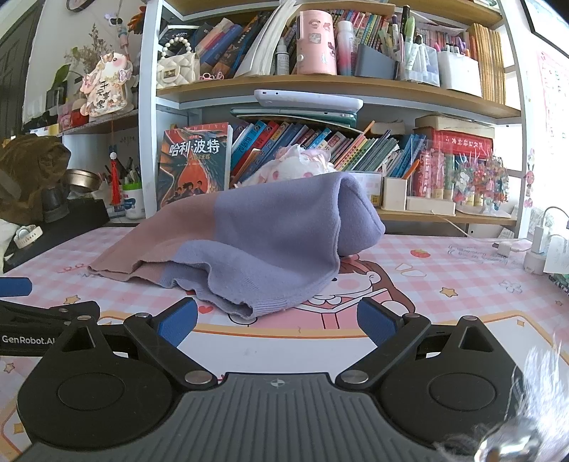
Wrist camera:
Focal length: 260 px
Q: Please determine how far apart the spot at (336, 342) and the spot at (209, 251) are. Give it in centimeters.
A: 19.8
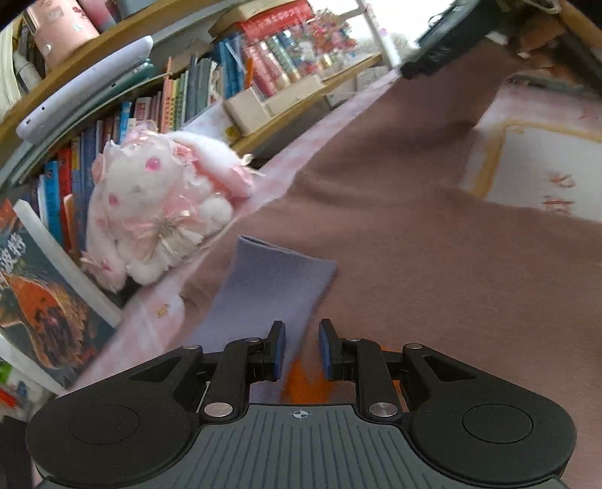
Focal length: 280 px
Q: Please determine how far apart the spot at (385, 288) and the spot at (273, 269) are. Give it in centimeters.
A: 8.2
